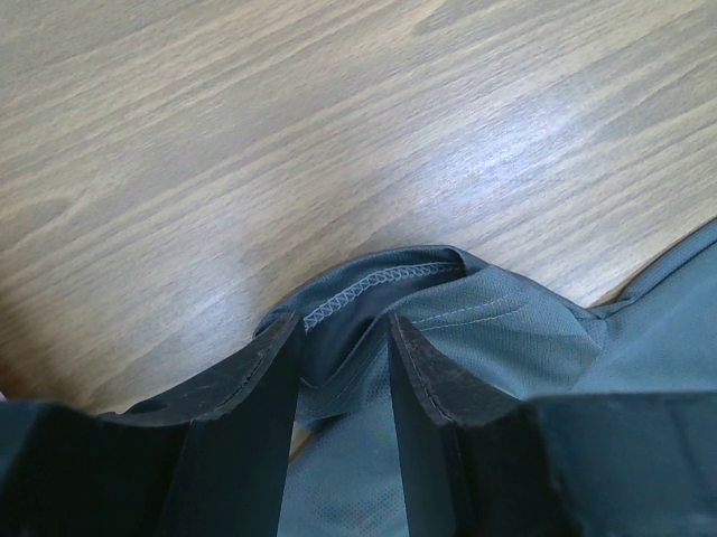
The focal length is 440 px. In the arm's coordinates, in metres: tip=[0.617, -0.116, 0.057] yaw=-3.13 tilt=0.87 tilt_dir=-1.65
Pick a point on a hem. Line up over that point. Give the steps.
Hem: at (359, 292)
Where the gripper would land: (340, 315)
Offset right in the picture: about 0.007 m
Offset up in the picture: about 0.008 m
Picture right, in the arm's axes = (cos(yaw), sin(yaw)) = (cos(-3.13), sin(-3.13)) = (-1.000, -0.012)
Picture up, in the arm's axes = (-sin(yaw), cos(yaw)) = (0.012, -1.000)
Move = offset right * picture right + offset up * picture up = 0.007 * (-1.000, -0.012) + 0.008 * (0.012, -1.000) = (-0.007, -0.008) m
Target = tip + move = (0.617, -0.116) + (-0.007, -0.008) = (0.610, -0.124) m
Length of the move = sqrt((-0.007)^2 + (-0.008)^2) = 0.011 m
Lined up before moving (within 0.02 m)? 0.011 < 0.02, so yes
